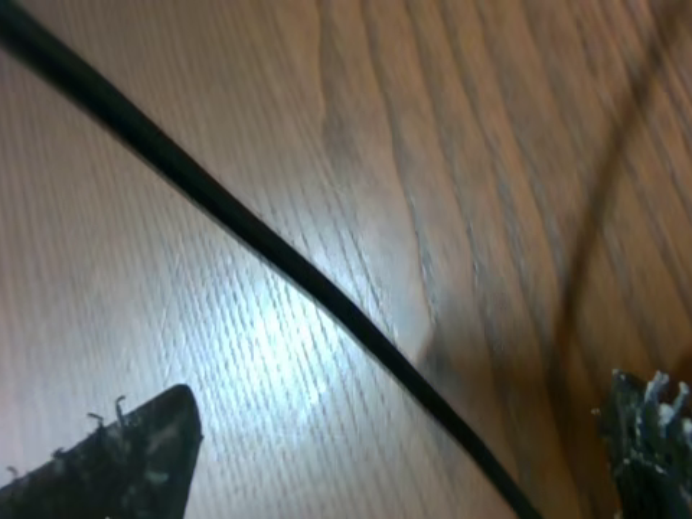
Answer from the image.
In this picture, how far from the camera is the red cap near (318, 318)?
not in frame

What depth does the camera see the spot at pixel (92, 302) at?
19.6 cm

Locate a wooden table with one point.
(623, 144)

